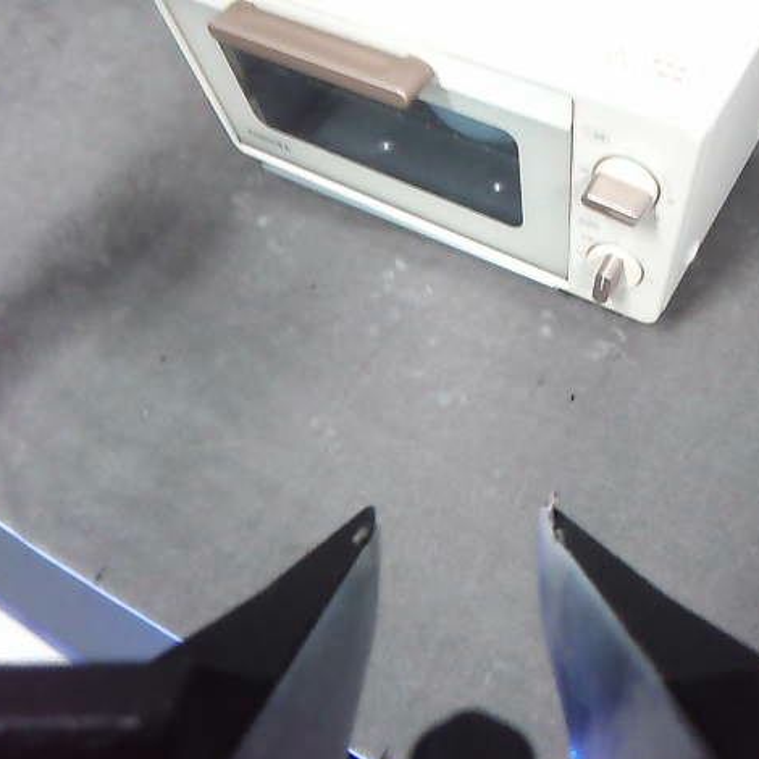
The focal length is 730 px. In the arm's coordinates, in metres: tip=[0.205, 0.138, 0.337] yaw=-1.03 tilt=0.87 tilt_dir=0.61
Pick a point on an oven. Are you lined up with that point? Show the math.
Oven: pixel (545, 115)
Spot straight below the gripper: (493, 700)
Offset right in the image ≈ 0.032 m
Offset up in the image ≈ 0.253 m
Image right, in the arm's axes = (cos(yaw), sin(yaw)) = (cos(-1.03), sin(-1.03)) = (0.515, -0.857)
Image up, in the arm's axes = (-sin(yaw), cos(yaw)) = (0.857, 0.515)
Move = offset right × image right + offset up × image up = 0.032 × (0.515, -0.857) + 0.253 × (0.857, 0.515) = (0.233, 0.103) m
Target = tip + move = (0.205, 0.138) + (0.233, 0.103) = (0.438, 0.241) m
Length of the move = √(0.233² + 0.103²) = 0.255 m
Lined up (within 0.02 m)? 0.255 ≥ 0.02, so no
